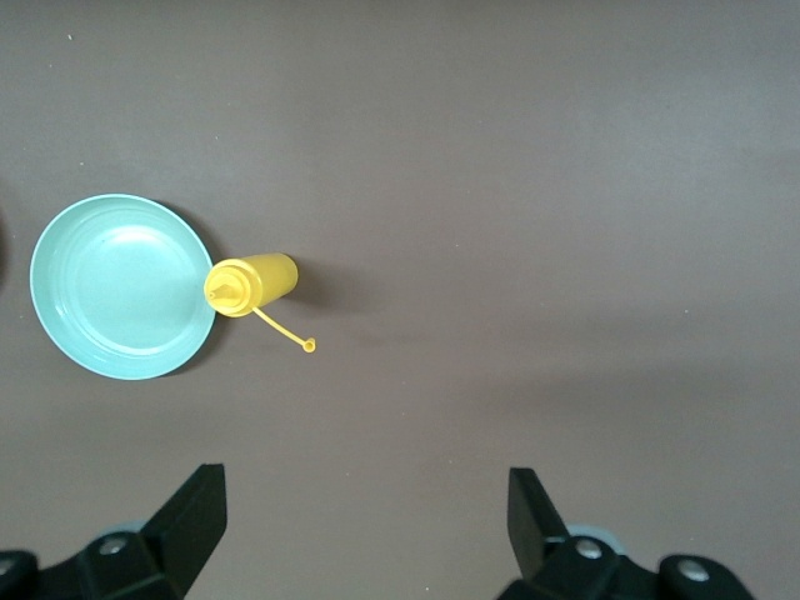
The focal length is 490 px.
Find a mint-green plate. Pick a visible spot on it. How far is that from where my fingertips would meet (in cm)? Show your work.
Where the fingertips would meet: at (371, 478), depth ≈ 16.4 cm
Mint-green plate: at (120, 268), depth ≈ 52.7 cm
Ahead = object depth − fingertip depth = 52.7 − 16.4 = 36.3 cm
Right of the fingertips ≈ -29.9 cm
Down from the fingertips ≈ -9.7 cm
Total distance = √(ahead² + right² + down²) = √(36.3² + (-29.9)² + (-9.7)²) = 48.0 cm
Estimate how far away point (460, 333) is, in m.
0.538
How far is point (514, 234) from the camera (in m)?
0.521
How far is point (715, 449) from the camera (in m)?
0.558
